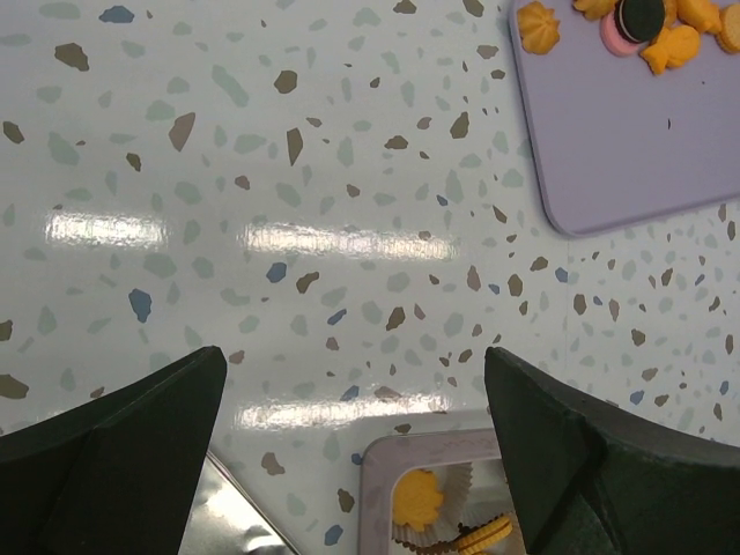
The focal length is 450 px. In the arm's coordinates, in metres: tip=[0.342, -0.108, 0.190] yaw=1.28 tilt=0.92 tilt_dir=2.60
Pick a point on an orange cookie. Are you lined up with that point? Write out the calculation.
Orange cookie: pixel (538, 26)
Spot straight below the gripper: (284, 324)
Gap right in the picture: about 0.204 m
Gap up in the picture: about 0.246 m
Picture right, in the arm's axes = (cos(yaw), sin(yaw)) = (cos(1.28), sin(1.28)) = (0.287, 0.958)
Picture up, in the arm's axes = (-sin(yaw), cos(yaw)) = (-0.958, 0.287)
Move = gap right * picture right + gap up * picture up = 0.204 * (0.287, 0.958) + 0.246 * (-0.958, 0.287) = (-0.177, 0.266) m
Goal = tip + move = (0.342, -0.108) + (-0.177, 0.266) = (0.165, 0.158) m
Length of the move = sqrt((-0.177)^2 + 0.266^2) = 0.320 m
Lined up (within 0.02 m)? 0.320 >= 0.02, so no
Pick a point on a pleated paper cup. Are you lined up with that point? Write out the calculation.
Pleated paper cup: pixel (453, 476)
Spot straight below the gripper: (284, 324)
Gap right in the picture: about 0.124 m
Gap up in the picture: about -0.114 m
Picture right, in the arm's axes = (cos(yaw), sin(yaw)) = (cos(1.28), sin(1.28)) = (0.287, 0.958)
Picture up, in the arm's axes = (-sin(yaw), cos(yaw)) = (-0.958, 0.287)
Move = gap right * picture right + gap up * picture up = 0.124 * (0.287, 0.958) + (-0.114) * (-0.958, 0.287) = (0.145, 0.086) m
Goal = tip + move = (0.342, -0.108) + (0.145, 0.086) = (0.487, -0.022) m
Length of the move = sqrt(0.145^2 + 0.086^2) = 0.169 m
Lined up (within 0.02 m)? 0.169 >= 0.02, so no
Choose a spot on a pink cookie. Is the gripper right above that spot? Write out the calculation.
Pink cookie: pixel (622, 49)
Spot straight below the gripper: (284, 324)
Gap right in the picture: about 0.298 m
Gap up in the picture: about 0.246 m
Picture right, in the arm's axes = (cos(yaw), sin(yaw)) = (cos(1.28), sin(1.28)) = (0.287, 0.958)
Picture up, in the arm's axes = (-sin(yaw), cos(yaw)) = (-0.958, 0.287)
Move = gap right * picture right + gap up * picture up = 0.298 * (0.287, 0.958) + 0.246 * (-0.958, 0.287) = (-0.150, 0.356) m
Goal = tip + move = (0.342, -0.108) + (-0.150, 0.356) = (0.192, 0.248) m
Length of the move = sqrt((-0.150)^2 + 0.356^2) = 0.386 m
Lined up (within 0.02 m)? 0.386 >= 0.02, so no
